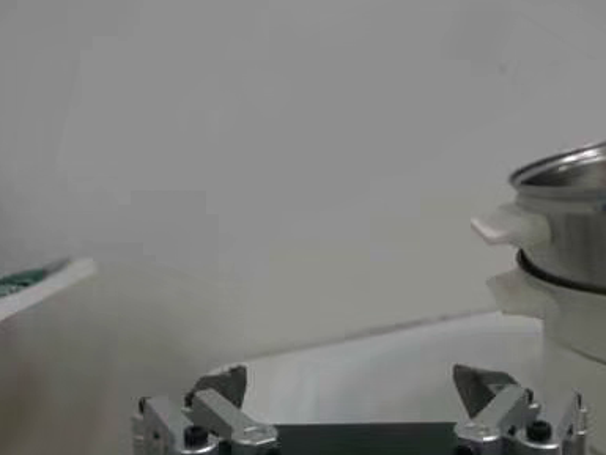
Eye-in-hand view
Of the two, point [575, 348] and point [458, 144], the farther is point [458, 144].
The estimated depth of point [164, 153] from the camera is 73.9cm.
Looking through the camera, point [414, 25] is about 67.5cm away.
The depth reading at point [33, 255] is 78.6cm.
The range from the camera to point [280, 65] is 70.2cm.
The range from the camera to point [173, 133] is 73.3cm.
